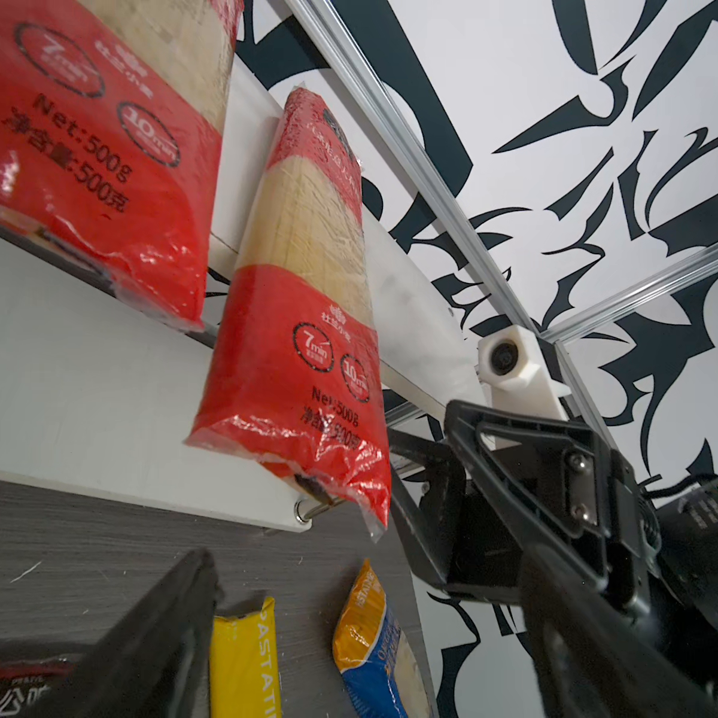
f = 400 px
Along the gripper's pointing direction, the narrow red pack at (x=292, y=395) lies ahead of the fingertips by 4.9 cm.
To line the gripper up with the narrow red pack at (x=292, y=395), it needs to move 2.3 cm to the left.
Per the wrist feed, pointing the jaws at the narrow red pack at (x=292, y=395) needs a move up.
